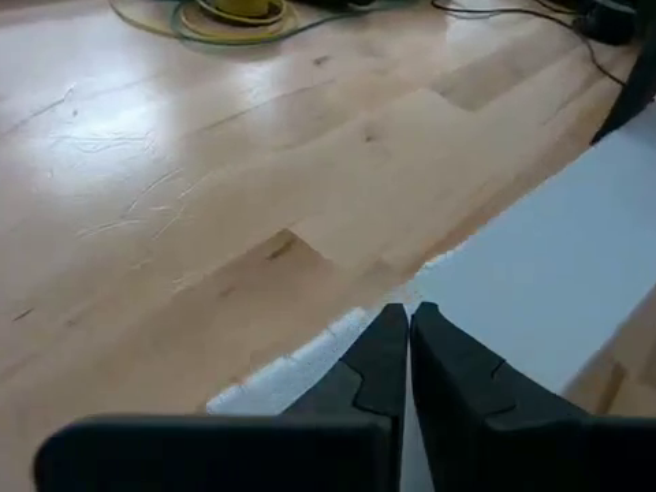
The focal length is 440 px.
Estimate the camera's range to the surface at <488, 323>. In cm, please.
I'd say 12 centimeters.

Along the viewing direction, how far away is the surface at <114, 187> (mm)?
Somewhere near 229 millimeters.

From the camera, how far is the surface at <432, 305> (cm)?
It's about 10 centimeters away.

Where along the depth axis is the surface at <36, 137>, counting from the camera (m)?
0.25 meters from the camera.

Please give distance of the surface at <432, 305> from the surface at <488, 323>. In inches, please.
My estimate is 1 inch.

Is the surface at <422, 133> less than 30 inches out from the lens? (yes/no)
yes

